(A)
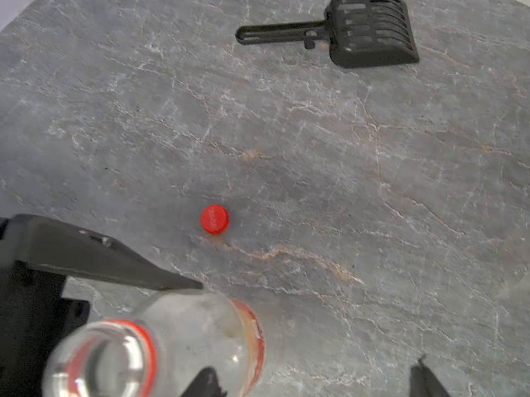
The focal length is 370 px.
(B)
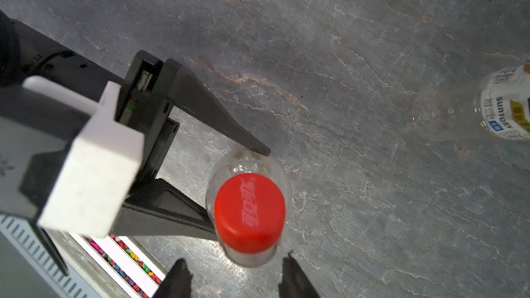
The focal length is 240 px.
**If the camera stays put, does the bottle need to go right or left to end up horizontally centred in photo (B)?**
left

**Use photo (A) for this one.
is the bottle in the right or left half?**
left

